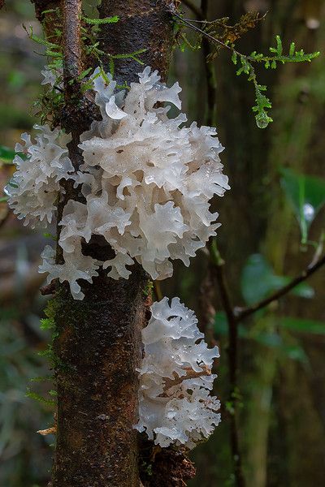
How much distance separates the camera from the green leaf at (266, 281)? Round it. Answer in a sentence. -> The green leaf at (266, 281) lies at roughly 53 centimetres from the camera.
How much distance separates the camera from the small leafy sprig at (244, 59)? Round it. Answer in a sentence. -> The small leafy sprig at (244, 59) lies at roughly 30 centimetres from the camera.
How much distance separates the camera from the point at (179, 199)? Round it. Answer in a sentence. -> The point at (179, 199) lies at roughly 28 centimetres from the camera.
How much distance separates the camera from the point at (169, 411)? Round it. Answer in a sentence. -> The point at (169, 411) lies at roughly 30 centimetres from the camera.
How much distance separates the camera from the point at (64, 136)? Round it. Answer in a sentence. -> The point at (64, 136) lies at roughly 29 centimetres from the camera.
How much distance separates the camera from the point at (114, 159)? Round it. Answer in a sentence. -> The point at (114, 159) lies at roughly 28 centimetres from the camera.
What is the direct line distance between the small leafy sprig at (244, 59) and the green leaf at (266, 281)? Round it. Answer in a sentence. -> The small leafy sprig at (244, 59) and the green leaf at (266, 281) are 25 centimetres apart.
